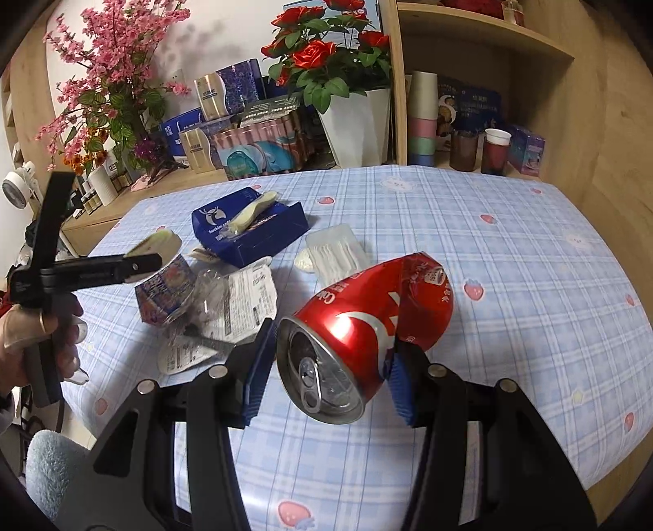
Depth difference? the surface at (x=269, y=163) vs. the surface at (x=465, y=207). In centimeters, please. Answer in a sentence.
The extra depth of the surface at (x=269, y=163) over the surface at (x=465, y=207) is 18.1 centimetres.
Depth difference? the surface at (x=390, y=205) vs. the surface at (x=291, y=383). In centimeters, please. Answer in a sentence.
The extra depth of the surface at (x=390, y=205) over the surface at (x=291, y=383) is 27.2 centimetres.
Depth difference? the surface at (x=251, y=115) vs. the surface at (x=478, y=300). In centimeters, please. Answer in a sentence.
The extra depth of the surface at (x=251, y=115) over the surface at (x=478, y=300) is 37.3 centimetres.
